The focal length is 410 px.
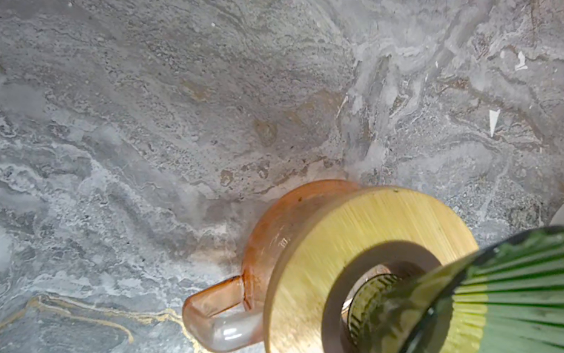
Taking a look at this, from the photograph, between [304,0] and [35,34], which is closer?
[35,34]

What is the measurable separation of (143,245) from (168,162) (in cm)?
4.3

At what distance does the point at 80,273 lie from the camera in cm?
23.6

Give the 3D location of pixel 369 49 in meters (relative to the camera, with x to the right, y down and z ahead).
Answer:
(0.057, -0.076, 0.257)

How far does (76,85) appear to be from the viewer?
229 mm

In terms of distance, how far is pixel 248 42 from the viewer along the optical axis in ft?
0.80

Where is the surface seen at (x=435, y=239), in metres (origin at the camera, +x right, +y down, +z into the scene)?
(0.065, 0.025, 0.163)

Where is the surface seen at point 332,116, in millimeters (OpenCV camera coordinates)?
(33, -35, 255)

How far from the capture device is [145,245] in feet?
0.79

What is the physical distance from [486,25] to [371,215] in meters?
0.20

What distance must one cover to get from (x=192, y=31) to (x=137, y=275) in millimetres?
127

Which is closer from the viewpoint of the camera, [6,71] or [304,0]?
[6,71]

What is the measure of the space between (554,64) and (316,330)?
27.8 cm

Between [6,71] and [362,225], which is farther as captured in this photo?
[6,71]

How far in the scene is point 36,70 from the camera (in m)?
0.23

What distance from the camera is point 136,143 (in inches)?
9.29

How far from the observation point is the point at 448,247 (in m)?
0.17

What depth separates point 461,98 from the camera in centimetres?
27.3

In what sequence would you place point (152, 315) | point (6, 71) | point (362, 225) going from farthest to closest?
1. point (152, 315)
2. point (6, 71)
3. point (362, 225)

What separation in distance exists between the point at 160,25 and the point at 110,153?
6.8cm

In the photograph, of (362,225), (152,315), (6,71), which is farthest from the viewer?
(152,315)

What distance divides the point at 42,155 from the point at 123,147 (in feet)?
0.11

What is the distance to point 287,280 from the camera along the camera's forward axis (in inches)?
6.03
